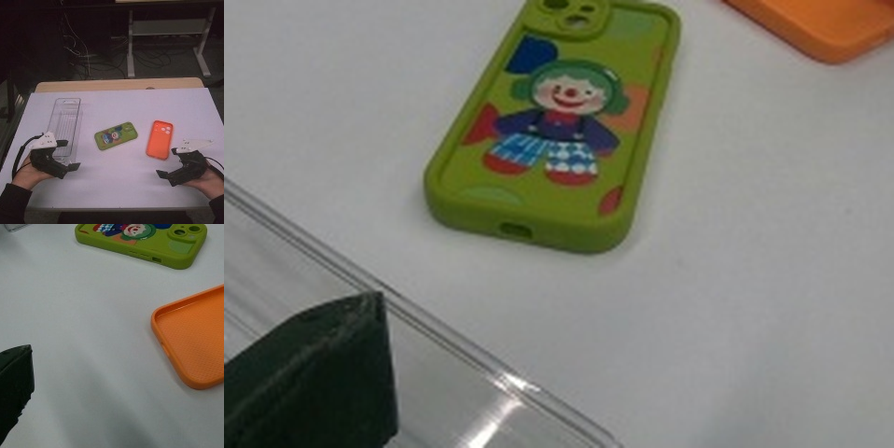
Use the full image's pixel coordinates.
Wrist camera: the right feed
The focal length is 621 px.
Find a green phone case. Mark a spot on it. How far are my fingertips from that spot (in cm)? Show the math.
Where the fingertips would meet: at (693, 315), depth ≈ 11.4 cm
Green phone case: at (556, 118), depth ≈ 24.3 cm
Forward = object depth - fingertip depth = 24.3 - 11.4 = 12.9 cm
Right of the fingertips ≈ -4.3 cm
Down from the fingertips ≈ -6.9 cm
Straight-line distance = √(forward² + right² + down²) = √(12.9² + (-4.3)² + (-6.9)²) = 15.2 cm
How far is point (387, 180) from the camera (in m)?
0.23
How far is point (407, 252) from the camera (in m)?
0.21
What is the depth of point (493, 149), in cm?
22.9
